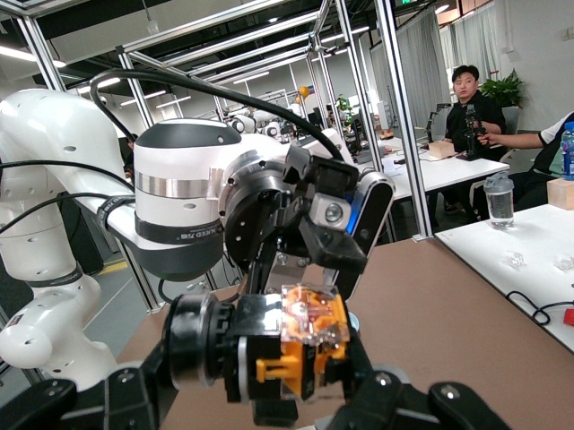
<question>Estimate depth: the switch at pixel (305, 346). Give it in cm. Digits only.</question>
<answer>11.6</answer>
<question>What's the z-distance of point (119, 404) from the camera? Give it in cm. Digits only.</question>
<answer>9.6</answer>
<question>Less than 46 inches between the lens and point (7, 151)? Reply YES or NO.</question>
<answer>YES</answer>
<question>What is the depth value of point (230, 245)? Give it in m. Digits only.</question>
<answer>0.280</answer>
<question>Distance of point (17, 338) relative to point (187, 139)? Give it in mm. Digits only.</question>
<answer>582</answer>
